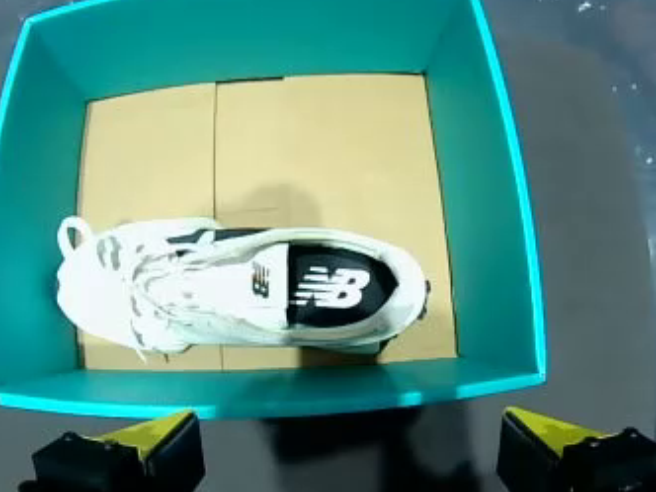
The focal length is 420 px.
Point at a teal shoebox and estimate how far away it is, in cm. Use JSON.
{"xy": [299, 20], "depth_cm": 30.0}
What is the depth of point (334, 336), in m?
0.27
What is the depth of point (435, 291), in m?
0.37
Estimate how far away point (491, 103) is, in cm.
26.8
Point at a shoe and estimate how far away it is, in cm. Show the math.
Position in the image: (151, 285)
Opposite edges: (243, 230), (243, 344)
Span in the image = 344 − 230 = 114 px
Actual span ≈ 7.4 cm
Distance = focal length × actual span / span in the image = 420 × 7.4 / 114 = 27.3 cm
